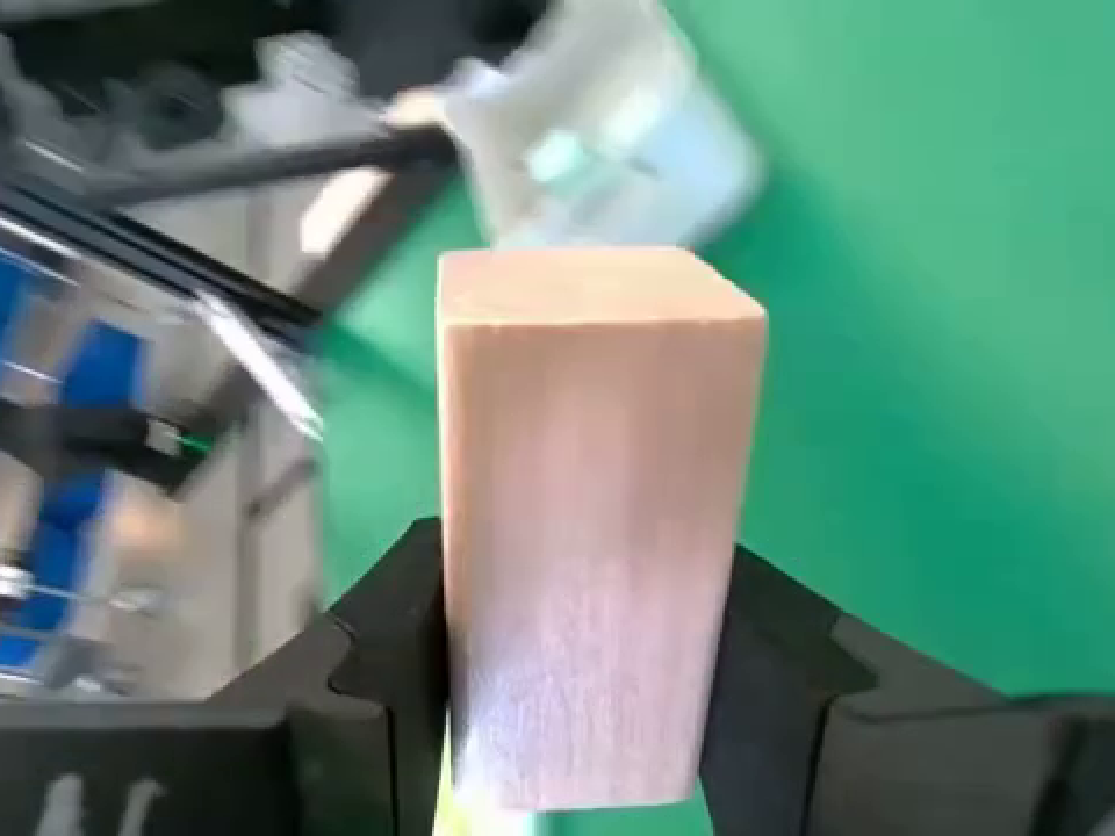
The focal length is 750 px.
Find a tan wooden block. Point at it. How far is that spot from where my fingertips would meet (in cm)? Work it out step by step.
Where the fingertips would meet: at (547, 551), depth ≈ 10.9 cm
Tan wooden block: at (602, 340), depth ≈ 6.9 cm
Ahead = object depth − fingertip depth = 6.9 − 10.9 = -4.0 cm
Right of the fingertips ≈ 0.1 cm
Down from the fingertips ≈ -2.6 cm
Total distance = √(ahead² + right² + down²) = √((-4.0)² + 0.1² + (-2.6)²) = 4.8 cm
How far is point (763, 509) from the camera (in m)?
0.301
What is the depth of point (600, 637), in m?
0.083
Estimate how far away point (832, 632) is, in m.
0.070
